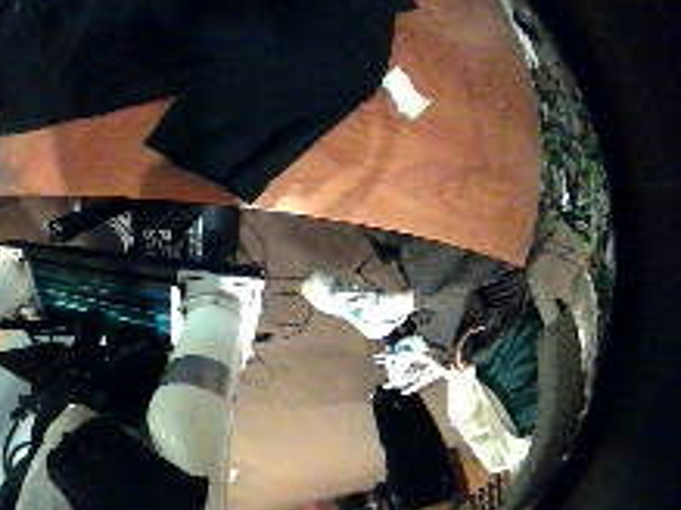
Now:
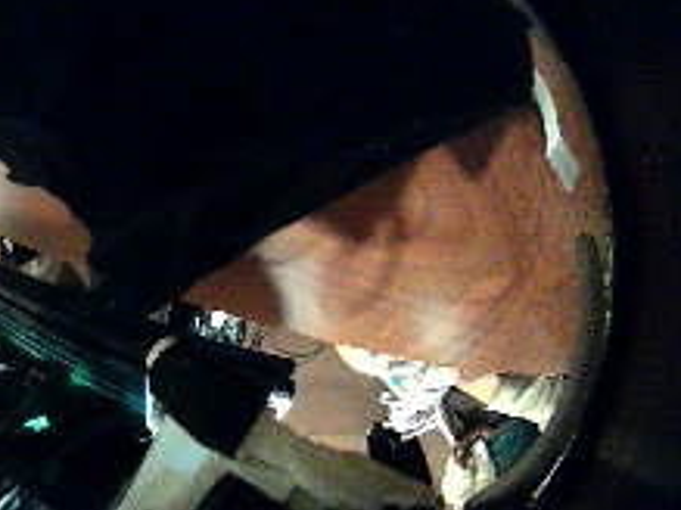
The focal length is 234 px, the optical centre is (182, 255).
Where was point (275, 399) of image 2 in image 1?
[250, 281]
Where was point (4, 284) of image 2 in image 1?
[59, 252]
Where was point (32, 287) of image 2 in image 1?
[82, 251]
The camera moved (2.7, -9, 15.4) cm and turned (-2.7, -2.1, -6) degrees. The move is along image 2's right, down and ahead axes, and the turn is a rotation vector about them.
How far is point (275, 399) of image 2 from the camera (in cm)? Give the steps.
Same point in image 1: (250, 281)
Lens distortion: too large to triangulate
Depth by eye: about 17.4 cm
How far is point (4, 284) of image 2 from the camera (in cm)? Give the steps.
Same point in image 1: (59, 252)
Lens distortion: too large to triangulate
Depth by eye: about 27.7 cm
